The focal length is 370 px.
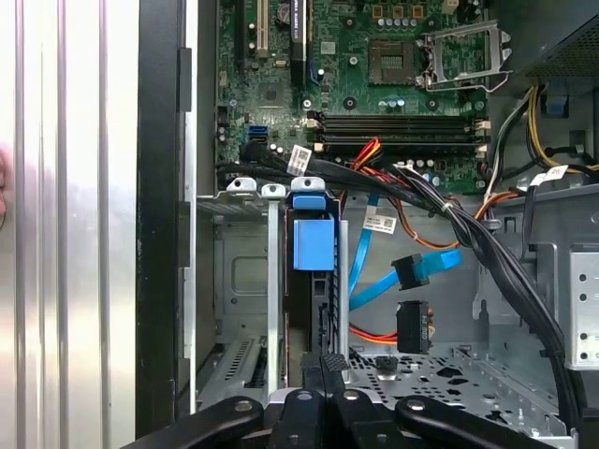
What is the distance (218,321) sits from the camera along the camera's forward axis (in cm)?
34.2

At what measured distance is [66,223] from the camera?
34.9 centimetres

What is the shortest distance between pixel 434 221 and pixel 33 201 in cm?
38.0

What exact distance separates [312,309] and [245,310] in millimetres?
160

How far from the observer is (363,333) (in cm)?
24.5

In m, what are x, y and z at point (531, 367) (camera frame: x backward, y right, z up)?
(-0.278, 0.177, -0.105)

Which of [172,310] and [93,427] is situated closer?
[172,310]

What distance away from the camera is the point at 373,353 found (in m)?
0.344

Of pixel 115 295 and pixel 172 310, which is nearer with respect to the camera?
pixel 172 310

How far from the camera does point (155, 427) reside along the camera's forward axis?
0.172 metres

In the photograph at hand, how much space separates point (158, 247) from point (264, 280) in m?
0.178

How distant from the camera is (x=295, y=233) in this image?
0.627 ft

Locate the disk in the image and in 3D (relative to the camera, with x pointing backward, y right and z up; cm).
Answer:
[316, 298], at (-19.6, 1.0, -3.7)

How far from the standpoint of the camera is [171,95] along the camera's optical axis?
0.578 feet

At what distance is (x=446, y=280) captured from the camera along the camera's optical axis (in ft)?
1.147

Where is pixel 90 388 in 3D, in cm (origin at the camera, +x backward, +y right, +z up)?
(-34.7, -19.5, -15.1)

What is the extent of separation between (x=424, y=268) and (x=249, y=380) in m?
0.137

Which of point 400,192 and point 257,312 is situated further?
point 257,312
